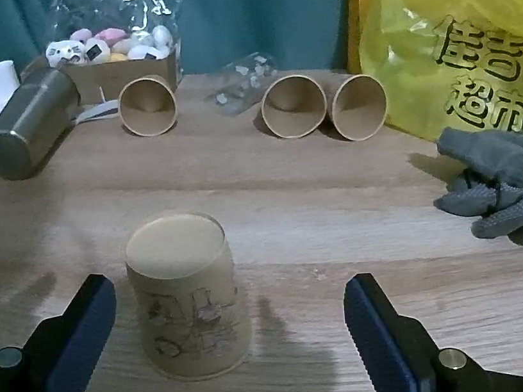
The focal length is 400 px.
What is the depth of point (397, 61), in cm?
42.7
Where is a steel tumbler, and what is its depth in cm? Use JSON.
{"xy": [31, 133], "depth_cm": 39.4}
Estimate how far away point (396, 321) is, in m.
0.088
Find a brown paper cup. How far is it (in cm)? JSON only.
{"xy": [188, 300], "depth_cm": 17.9}
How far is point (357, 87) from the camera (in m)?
0.414
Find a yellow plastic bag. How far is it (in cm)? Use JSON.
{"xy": [486, 56], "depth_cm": 35.4}
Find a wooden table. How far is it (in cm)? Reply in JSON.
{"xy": [300, 197], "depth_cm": 34.8}
